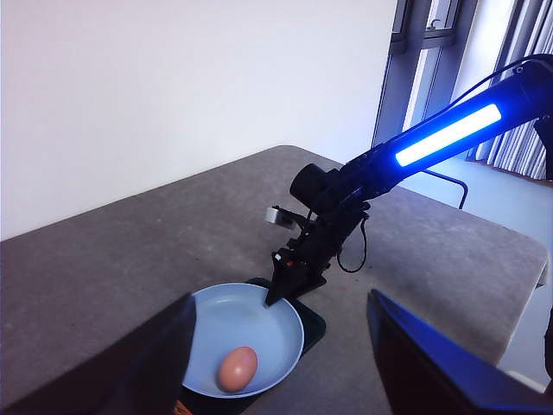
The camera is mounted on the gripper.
The egg seen at (237, 369) has a width of 44 mm.
Taking depth into account, the plate seen at (251, 320) and the egg seen at (237, 369) are 115 mm apart.
Along its longest axis, the egg seen at (237, 369) measures 62 mm.
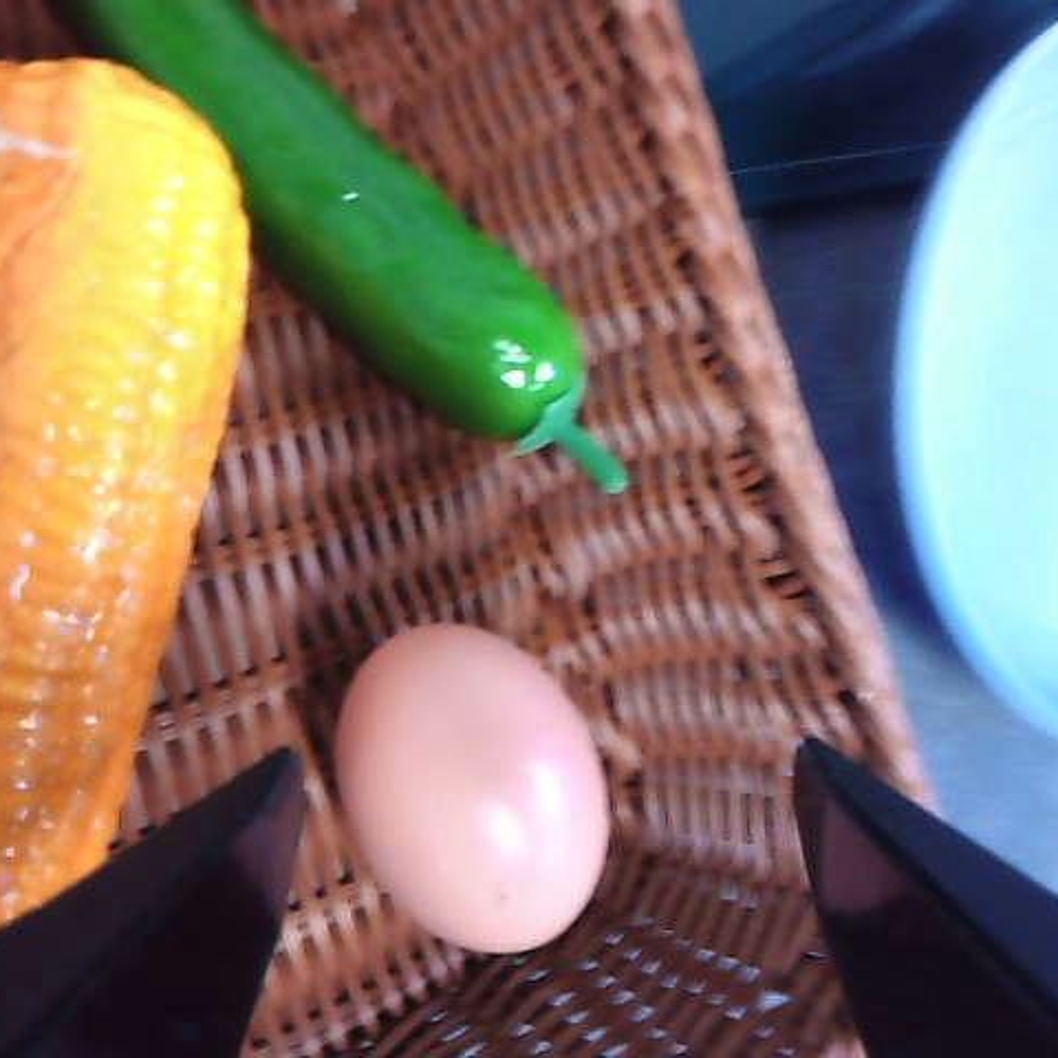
Taking depth into account, the green pepper seen at (393, 232) and the long orange-yellow corn cob seen at (31, 508) are 79 mm apart.
